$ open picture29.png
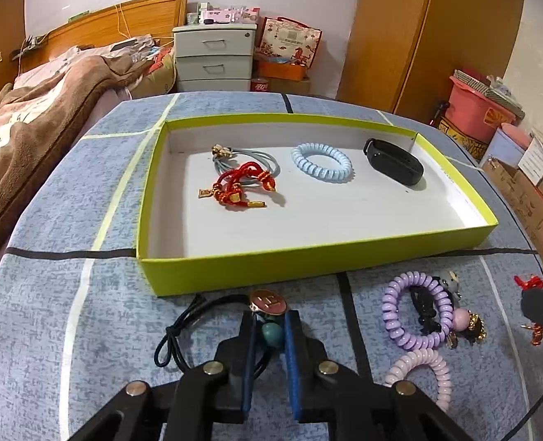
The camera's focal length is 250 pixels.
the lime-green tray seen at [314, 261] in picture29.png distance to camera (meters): 0.126
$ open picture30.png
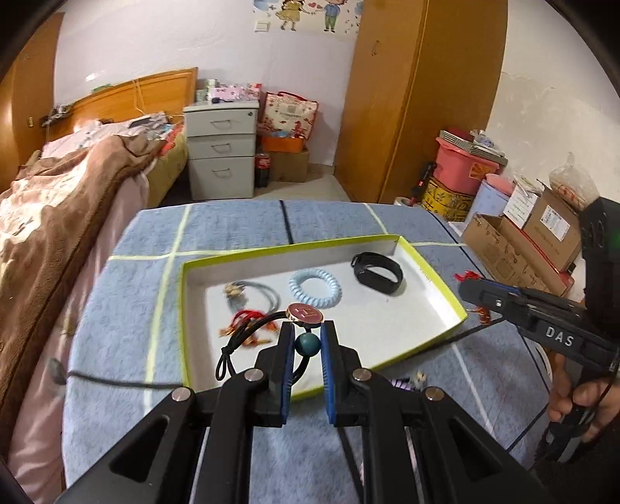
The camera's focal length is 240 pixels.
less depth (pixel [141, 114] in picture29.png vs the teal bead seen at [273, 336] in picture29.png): teal bead seen at [273, 336] in picture29.png
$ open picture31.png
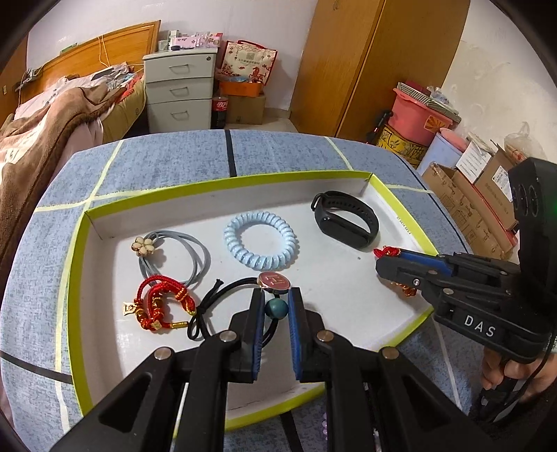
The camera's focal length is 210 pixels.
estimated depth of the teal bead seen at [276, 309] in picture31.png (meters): 0.118
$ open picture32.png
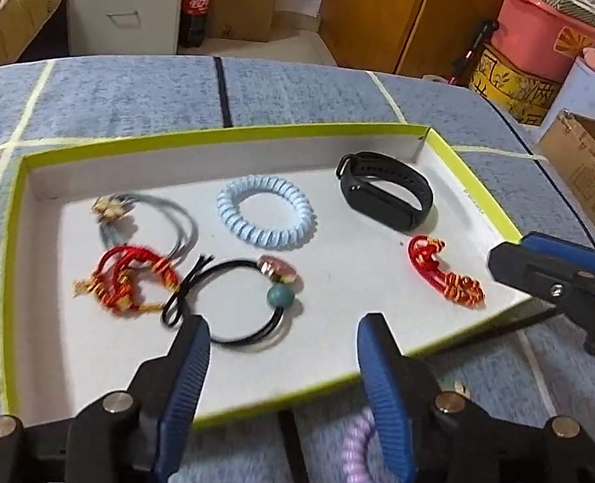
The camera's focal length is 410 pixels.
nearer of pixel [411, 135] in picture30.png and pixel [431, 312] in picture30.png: pixel [431, 312] in picture30.png
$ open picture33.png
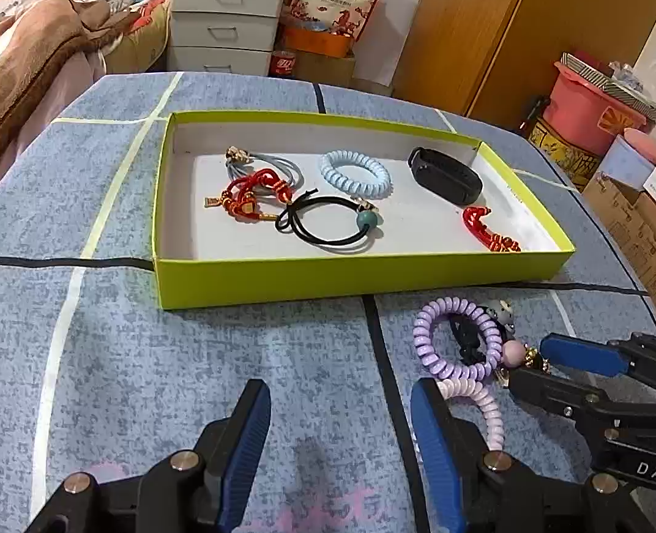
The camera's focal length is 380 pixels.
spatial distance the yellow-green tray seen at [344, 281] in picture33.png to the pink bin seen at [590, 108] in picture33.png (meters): 1.093
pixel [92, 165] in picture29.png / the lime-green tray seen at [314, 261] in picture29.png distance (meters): 0.222
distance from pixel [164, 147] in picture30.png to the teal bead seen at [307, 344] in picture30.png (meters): 1.241
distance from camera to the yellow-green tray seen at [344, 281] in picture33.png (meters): 0.188
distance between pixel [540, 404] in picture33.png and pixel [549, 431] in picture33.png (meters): 0.029
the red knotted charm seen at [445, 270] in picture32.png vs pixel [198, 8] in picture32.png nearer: red knotted charm seen at [445, 270] in picture32.png
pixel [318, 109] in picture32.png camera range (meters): 0.321
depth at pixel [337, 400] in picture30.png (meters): 0.066
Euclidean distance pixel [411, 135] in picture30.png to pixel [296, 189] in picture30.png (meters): 0.850
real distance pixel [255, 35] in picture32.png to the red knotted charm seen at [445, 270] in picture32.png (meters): 1.527
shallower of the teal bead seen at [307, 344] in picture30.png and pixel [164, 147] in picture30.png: teal bead seen at [307, 344] in picture30.png
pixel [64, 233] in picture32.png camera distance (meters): 0.193
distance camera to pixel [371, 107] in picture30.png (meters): 1.065
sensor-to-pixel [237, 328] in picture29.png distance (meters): 0.117
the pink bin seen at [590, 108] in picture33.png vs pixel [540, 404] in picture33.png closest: pixel [540, 404] in picture33.png
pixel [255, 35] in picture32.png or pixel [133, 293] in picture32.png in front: pixel [133, 293] in picture32.png
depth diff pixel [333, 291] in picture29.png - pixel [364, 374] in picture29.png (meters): 0.034
